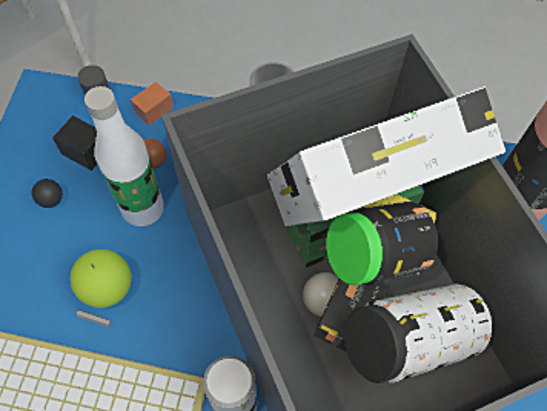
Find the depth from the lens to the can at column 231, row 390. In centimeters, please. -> 56.3 centimetres
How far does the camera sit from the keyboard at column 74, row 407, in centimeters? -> 66.5 centimetres
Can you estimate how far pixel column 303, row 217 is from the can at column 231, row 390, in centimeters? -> 18.6 centimetres
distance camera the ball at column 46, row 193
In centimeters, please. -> 78.4 centimetres
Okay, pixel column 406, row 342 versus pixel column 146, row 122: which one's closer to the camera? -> pixel column 406, row 342
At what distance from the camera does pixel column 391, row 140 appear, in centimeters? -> 51.6 centimetres
